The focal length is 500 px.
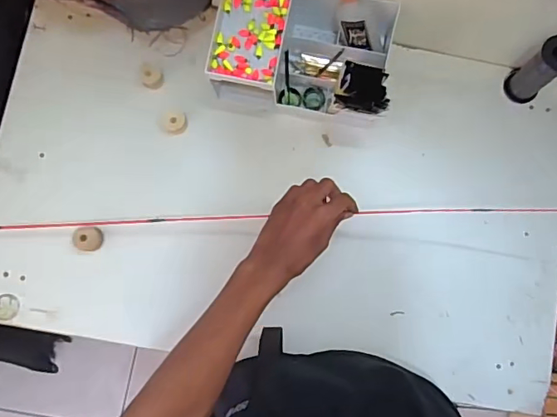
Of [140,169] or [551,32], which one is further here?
[140,169]

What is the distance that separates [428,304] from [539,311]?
159 millimetres

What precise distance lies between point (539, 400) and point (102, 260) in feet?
2.087

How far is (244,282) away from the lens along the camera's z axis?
1.699 feet

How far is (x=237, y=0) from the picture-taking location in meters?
0.657

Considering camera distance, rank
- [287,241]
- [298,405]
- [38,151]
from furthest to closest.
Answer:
1. [38,151]
2. [287,241]
3. [298,405]

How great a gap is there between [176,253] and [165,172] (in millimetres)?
127

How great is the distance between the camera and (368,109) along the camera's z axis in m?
0.629

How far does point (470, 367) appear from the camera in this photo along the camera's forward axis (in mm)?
666

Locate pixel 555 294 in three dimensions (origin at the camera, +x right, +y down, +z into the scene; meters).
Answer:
(0.390, 0.121, 0.668)

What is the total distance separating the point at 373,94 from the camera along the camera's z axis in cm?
62.1

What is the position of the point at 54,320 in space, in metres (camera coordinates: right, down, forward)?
(-0.294, 0.148, 0.684)

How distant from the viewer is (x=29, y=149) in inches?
28.46

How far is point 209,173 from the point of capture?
2.469 feet

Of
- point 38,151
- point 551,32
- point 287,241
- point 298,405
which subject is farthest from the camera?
point 38,151

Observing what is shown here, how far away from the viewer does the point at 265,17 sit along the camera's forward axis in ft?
2.153

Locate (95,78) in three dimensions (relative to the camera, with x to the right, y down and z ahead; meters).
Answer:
(-0.256, -0.184, 0.732)

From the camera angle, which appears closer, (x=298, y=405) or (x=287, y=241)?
(x=298, y=405)

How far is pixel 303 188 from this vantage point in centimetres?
59.8

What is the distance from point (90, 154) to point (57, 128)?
0.055 m

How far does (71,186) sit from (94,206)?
4.0cm

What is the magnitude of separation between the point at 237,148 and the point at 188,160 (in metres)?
0.077
